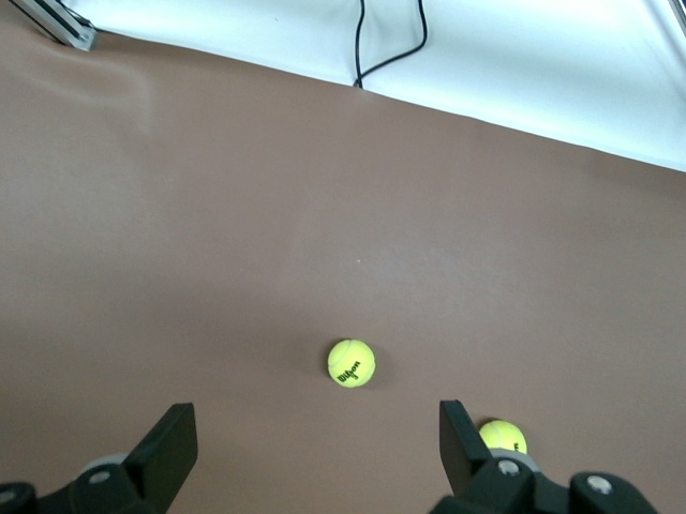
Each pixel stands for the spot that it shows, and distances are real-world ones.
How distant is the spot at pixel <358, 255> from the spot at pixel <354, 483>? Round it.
35 centimeters

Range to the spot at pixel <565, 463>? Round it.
63 centimeters

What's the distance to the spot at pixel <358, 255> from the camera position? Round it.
65 centimeters

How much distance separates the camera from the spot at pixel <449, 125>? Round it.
66 centimeters

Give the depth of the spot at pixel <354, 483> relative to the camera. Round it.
63 centimeters

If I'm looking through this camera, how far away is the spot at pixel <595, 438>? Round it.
63 centimeters

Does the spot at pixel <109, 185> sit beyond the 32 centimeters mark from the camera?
yes

